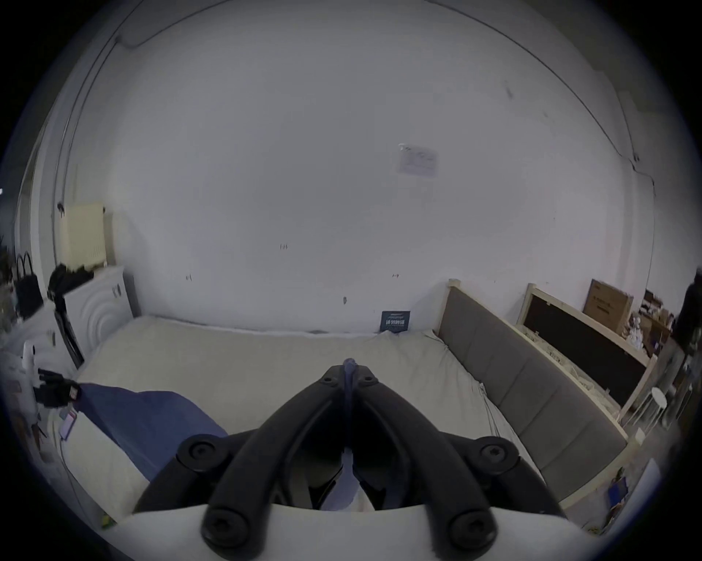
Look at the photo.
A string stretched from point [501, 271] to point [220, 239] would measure 179.7 cm.
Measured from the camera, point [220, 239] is 100.3 cm away.
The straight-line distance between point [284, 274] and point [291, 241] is 18.6 cm.
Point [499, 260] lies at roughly 117.9 cm from the camera.
